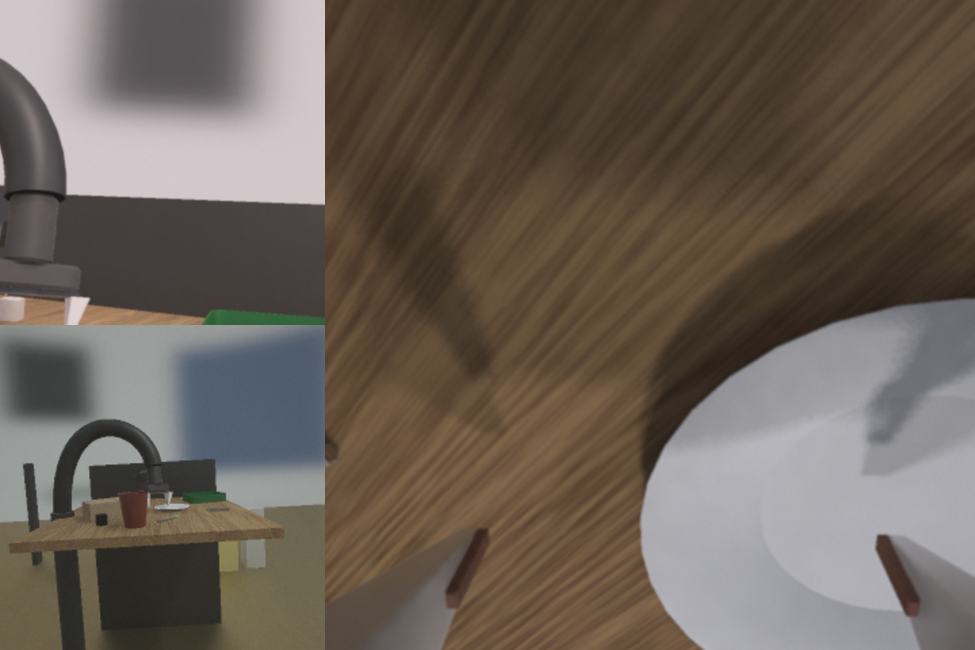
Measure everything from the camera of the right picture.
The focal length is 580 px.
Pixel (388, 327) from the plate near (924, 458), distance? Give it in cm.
They're about 13.7 centimetres apart.

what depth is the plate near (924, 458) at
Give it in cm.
The depth is 14.2 centimetres.

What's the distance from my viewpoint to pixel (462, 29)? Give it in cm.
11.1 centimetres, roughly.

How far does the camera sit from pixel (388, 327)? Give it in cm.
Around 14.7 centimetres.

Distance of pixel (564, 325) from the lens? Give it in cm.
It's about 14.1 centimetres away.

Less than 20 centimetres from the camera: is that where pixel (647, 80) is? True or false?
True

